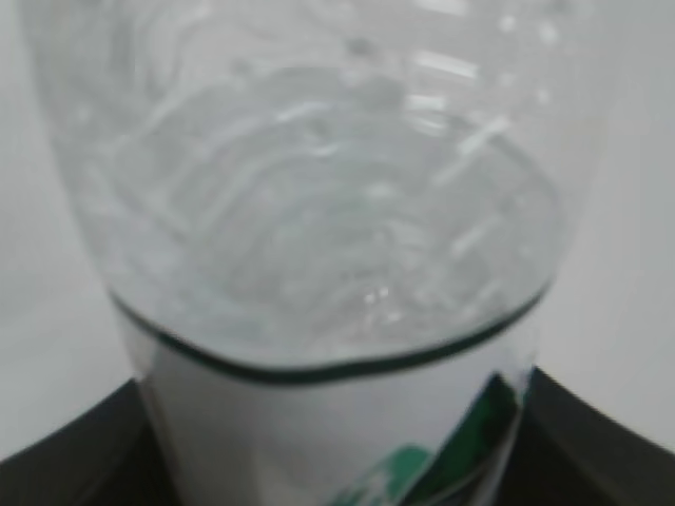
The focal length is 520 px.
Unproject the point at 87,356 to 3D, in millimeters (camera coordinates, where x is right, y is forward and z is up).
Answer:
(-129, 266, -63)

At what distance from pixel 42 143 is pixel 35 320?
0.118 m

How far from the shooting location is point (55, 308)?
10.59 inches

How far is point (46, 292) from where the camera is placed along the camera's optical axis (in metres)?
0.270

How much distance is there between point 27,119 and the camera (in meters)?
0.320

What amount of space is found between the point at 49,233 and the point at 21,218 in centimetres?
1.5

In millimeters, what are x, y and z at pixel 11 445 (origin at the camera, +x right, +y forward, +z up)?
(-142, 224, -91)

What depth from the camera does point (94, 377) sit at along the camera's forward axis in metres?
0.263

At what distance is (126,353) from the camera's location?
280mm

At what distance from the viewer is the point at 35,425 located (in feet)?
0.769

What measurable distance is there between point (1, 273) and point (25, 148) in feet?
0.286

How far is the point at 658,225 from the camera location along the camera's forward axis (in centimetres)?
34.2

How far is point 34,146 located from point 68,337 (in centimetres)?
12.4

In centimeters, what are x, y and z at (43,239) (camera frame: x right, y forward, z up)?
(-16.2, 28.5, -0.3)

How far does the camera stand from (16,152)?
0.303 m

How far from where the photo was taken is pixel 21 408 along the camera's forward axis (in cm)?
23.4
